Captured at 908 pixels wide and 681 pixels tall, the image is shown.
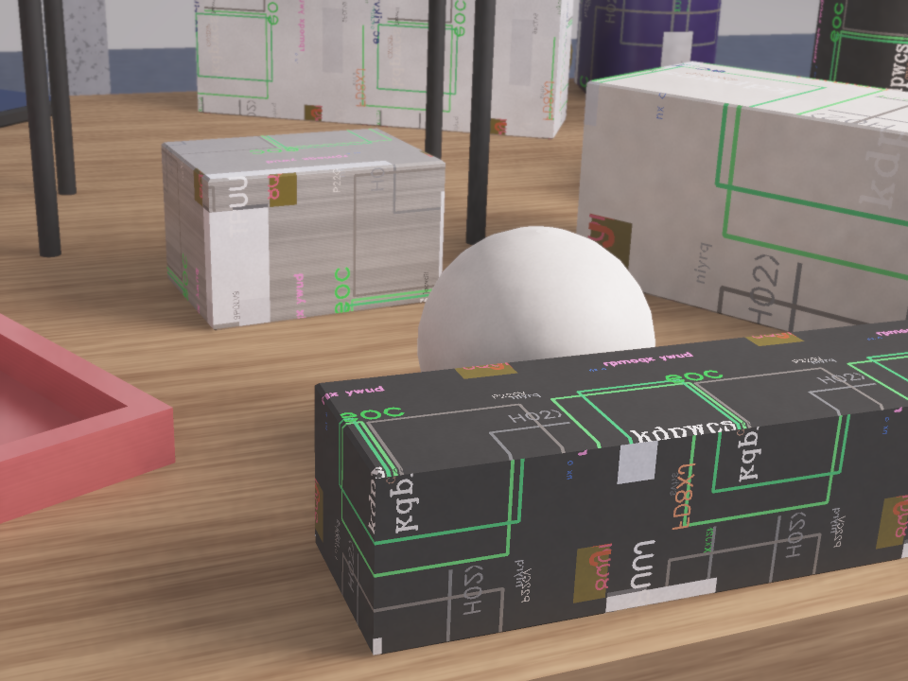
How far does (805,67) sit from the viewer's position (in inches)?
196.99

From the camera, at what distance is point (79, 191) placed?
534mm

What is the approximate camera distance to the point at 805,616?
0.255 metres

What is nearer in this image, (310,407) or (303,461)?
(303,461)

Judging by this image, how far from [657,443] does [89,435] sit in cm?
12.8

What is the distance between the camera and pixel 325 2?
66.2cm

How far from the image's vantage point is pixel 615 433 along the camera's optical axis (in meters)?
0.239

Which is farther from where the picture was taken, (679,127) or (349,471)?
(679,127)

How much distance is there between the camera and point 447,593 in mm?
234

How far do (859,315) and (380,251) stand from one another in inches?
5.84

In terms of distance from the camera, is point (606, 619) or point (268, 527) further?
point (268, 527)

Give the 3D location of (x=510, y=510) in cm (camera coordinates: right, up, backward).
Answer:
(1.0, -3.1, -23.2)

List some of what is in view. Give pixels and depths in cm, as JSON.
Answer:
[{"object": "box", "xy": [301, 224], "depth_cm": 38.7}]

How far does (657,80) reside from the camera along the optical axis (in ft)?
1.415

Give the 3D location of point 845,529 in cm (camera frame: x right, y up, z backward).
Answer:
(8.1, -3.9, -26.4)

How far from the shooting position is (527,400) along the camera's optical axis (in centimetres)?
25.2

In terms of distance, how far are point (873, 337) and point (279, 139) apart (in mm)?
213

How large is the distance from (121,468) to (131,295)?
0.434ft
